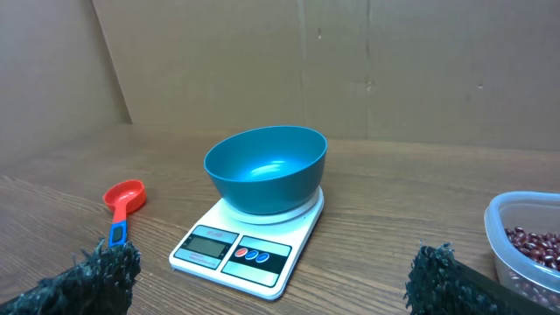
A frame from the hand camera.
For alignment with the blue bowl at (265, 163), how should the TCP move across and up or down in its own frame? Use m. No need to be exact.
left 0.02 metres, then down 0.13 metres
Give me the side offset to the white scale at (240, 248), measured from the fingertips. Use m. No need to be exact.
left 0.05 metres
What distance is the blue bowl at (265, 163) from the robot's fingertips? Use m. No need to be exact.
approx. 0.37 metres
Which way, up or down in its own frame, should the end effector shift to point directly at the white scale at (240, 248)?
down
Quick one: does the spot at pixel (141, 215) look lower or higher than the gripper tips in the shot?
higher
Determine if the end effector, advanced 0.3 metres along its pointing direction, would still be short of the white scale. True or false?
false
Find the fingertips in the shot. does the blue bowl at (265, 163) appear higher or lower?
higher
